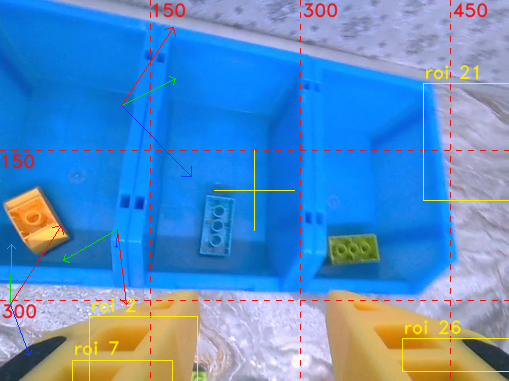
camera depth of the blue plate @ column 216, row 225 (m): 0.35
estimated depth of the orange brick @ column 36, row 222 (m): 0.30
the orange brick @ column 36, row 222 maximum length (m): 0.06
